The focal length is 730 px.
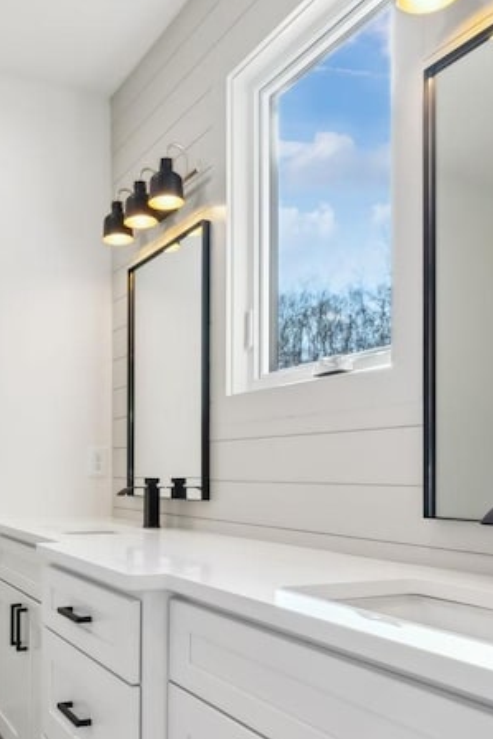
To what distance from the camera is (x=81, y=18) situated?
2.67 m

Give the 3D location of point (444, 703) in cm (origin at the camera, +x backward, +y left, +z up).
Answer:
(-72, -20, -33)

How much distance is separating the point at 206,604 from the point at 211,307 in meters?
1.30

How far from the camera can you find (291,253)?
2.20 metres

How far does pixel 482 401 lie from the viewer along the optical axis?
1.40 metres

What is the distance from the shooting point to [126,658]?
1.28m

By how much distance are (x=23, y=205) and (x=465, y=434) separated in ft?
6.93

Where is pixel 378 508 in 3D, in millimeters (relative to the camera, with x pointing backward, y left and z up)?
(-1606, -279, -308)

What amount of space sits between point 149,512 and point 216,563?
973 mm

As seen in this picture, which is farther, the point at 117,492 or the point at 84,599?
the point at 117,492

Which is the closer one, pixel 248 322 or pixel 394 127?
pixel 394 127

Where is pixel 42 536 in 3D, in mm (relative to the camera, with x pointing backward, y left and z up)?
(-1985, 583, -480)

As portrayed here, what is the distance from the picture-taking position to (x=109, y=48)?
9.37 ft

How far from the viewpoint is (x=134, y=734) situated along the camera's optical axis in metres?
1.22

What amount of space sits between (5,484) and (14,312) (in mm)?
673

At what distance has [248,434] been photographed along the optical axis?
6.88ft

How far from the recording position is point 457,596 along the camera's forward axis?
1192 millimetres

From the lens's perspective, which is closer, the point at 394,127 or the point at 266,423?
the point at 394,127

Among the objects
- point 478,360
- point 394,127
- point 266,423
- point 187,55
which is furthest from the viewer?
point 187,55

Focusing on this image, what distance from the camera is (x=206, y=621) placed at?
3.77ft

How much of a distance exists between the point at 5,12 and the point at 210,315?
50.8 inches

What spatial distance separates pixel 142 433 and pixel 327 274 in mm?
1010

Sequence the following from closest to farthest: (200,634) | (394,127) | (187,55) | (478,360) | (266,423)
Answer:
(200,634), (478,360), (394,127), (266,423), (187,55)
